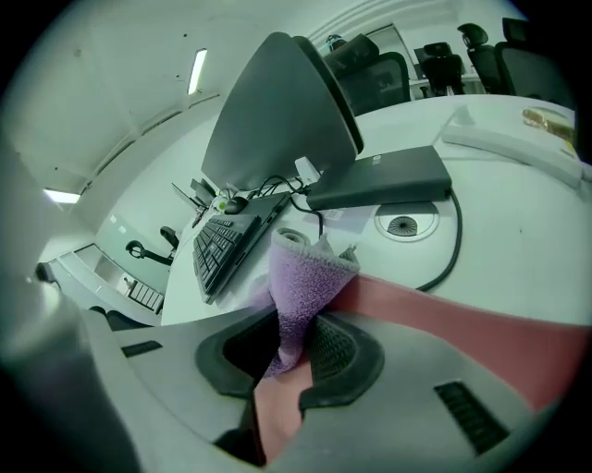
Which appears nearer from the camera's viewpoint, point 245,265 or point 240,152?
point 245,265

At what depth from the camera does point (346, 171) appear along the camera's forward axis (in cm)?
19.5

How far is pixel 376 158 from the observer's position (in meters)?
0.172

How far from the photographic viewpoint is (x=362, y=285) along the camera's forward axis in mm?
102

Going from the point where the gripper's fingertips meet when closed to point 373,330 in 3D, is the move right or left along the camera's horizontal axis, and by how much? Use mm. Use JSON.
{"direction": "right", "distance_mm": 50}

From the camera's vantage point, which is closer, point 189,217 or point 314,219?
point 314,219

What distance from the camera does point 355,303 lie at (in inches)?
3.79

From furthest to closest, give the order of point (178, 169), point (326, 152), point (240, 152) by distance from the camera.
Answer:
point (178, 169), point (240, 152), point (326, 152)

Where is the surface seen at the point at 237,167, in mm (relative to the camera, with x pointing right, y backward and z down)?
(-192, -433, -229)

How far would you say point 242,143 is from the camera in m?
0.312

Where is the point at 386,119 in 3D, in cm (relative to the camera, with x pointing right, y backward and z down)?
(30.0, -32.7, -37.2)

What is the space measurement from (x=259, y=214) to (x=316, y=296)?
225mm

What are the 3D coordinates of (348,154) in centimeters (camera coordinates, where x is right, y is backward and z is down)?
(9.0, -20.4, -13.2)

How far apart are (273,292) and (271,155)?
31.3 centimetres

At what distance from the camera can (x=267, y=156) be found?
312 millimetres

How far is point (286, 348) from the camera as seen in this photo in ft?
0.301

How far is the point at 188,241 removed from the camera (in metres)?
0.846

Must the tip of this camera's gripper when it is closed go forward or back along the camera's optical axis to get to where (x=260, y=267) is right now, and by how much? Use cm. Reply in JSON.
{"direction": "forward", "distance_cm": 9.9}

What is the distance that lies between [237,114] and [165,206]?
394.5cm

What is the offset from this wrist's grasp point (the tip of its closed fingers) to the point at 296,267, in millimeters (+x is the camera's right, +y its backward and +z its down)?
(9, 25, -34)

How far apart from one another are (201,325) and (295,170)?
319 millimetres

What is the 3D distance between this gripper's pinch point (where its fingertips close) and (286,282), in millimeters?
34

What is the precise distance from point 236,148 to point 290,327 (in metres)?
0.429

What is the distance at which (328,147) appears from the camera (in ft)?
0.696

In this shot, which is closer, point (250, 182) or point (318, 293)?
point (318, 293)

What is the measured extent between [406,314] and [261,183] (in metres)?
0.463

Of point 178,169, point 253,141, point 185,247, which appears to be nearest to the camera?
point 253,141
